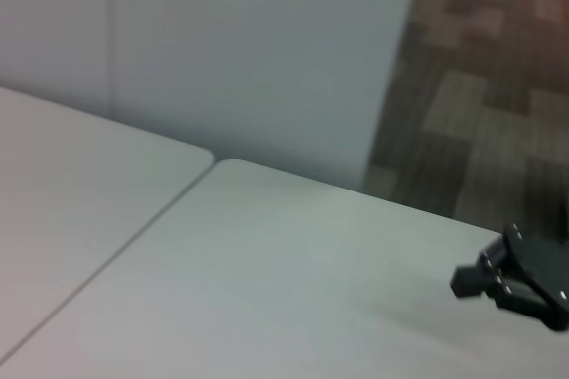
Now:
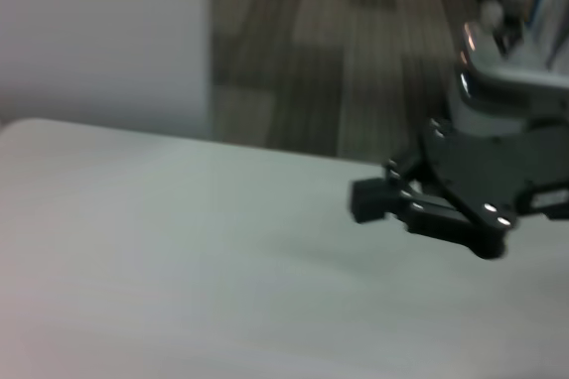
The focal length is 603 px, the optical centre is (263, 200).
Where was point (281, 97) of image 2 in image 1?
[404, 177]
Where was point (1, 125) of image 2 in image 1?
[217, 160]
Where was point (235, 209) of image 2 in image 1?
[381, 245]
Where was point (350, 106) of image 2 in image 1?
[468, 196]
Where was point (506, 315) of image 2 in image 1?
out of view
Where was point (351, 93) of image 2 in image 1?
[471, 184]
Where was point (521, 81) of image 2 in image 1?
out of view
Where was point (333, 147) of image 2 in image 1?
hidden
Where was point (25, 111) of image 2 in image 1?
[230, 152]
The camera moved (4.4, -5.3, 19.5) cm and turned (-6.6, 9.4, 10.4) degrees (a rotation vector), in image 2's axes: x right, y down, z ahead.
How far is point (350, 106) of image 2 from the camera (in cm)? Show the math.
Match in image 1: (468, 196)
Lens distortion: small
Without the rotation = (468, 196) rotated by (6.6, -9.4, -10.4) degrees = (354, 101)
Disparity in y = 101 - 106 = -5 px, too small to triangulate
Estimated depth ≈ 213.5 cm
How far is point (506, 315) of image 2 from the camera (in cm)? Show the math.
Match in image 1: out of view, so can't triangulate
Estimated depth ≈ 44.1 cm
